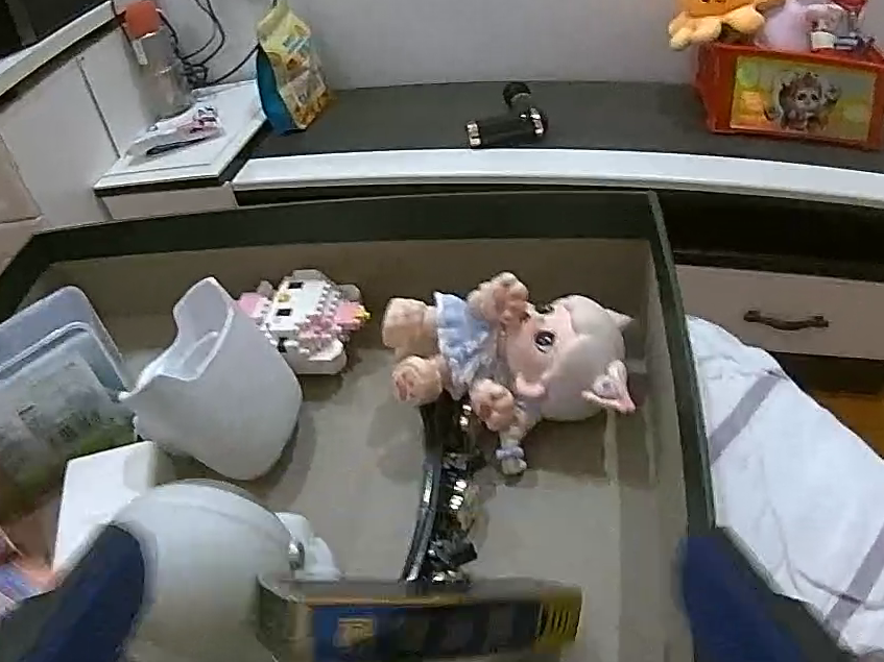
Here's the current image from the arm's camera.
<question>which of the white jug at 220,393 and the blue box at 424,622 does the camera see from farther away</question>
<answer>The white jug</answer>
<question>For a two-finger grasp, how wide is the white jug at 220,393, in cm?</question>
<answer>5.4 centimeters</answer>
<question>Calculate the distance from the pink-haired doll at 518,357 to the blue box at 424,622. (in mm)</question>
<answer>98 millimeters</answer>
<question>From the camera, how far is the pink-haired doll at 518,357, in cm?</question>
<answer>19.8 centimeters</answer>
